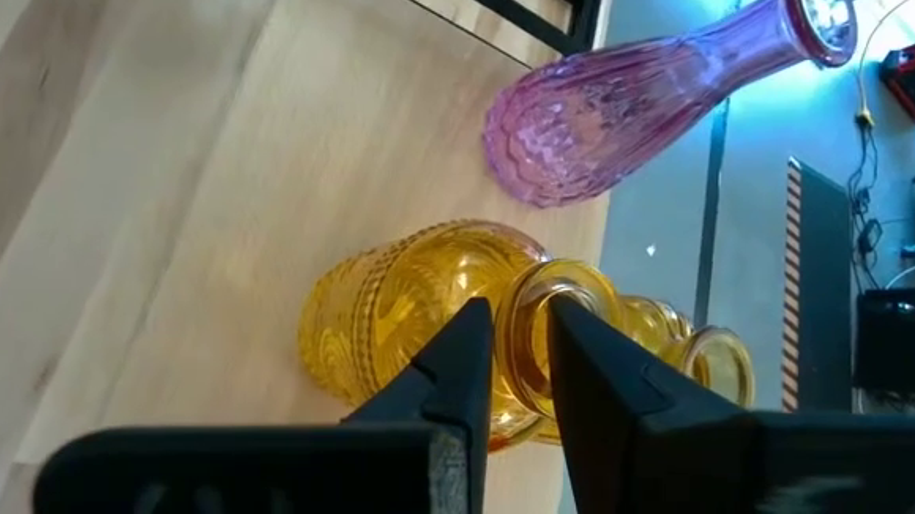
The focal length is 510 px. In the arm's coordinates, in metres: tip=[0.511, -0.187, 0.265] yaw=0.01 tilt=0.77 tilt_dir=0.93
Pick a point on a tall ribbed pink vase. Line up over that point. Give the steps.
Tall ribbed pink vase: at (620, 92)
Going straight down, the gripper lands at: (517, 318)
Gap right in the picture ≈ 0.078 m
Gap up in the picture ≈ 0.092 m
Picture right, in the arm's axes = (cos(yaw), sin(yaw)) = (cos(0.01), sin(0.01)) = (1.000, 0.010)
Picture up, in the arm's axes = (-sin(yaw), cos(yaw)) = (-0.010, 1.000)
Move = gap right · picture right + gap up · picture up = 0.078 · (1.000, 0.010) + 0.092 · (-0.010, 1.000) = (0.077, 0.093) m
Goal = tip + move = (0.511, -0.187) + (0.077, 0.093) = (0.588, -0.094) m
Length of the move = √(0.077² + 0.093²) = 0.121 m
Lined up before moving (within 0.02 m)? 0.121 ≥ 0.02, so no
